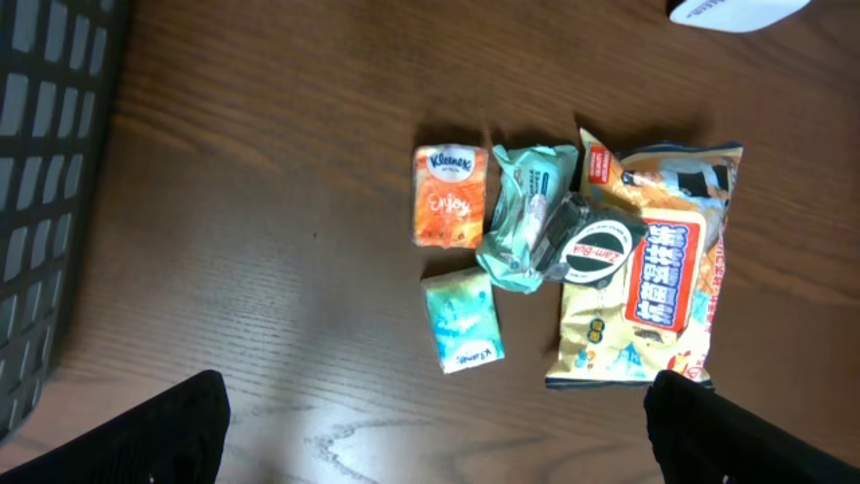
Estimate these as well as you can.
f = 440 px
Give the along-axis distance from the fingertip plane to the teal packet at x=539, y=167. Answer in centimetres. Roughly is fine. 25 centimetres
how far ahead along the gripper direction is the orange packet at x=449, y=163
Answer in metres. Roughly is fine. 0.24 metres
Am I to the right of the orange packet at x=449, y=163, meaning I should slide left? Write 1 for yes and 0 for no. 0
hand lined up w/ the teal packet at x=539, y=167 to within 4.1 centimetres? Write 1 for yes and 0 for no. 0
